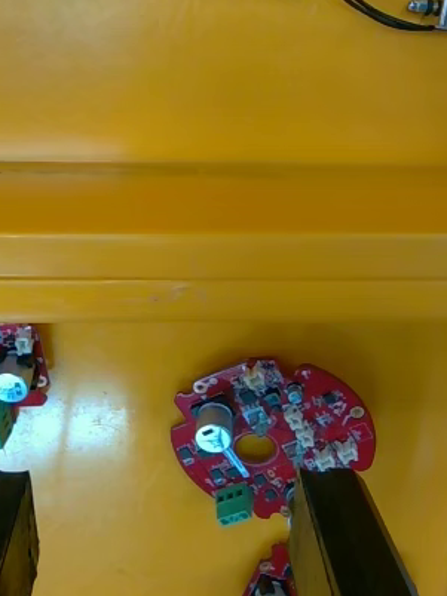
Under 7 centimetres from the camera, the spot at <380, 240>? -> No.
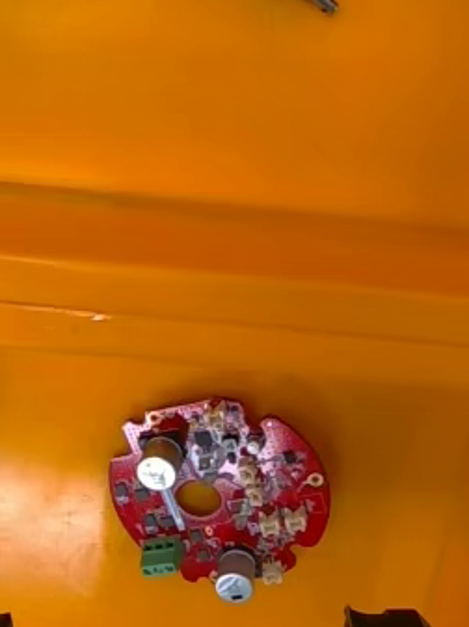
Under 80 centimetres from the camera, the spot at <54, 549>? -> Yes.
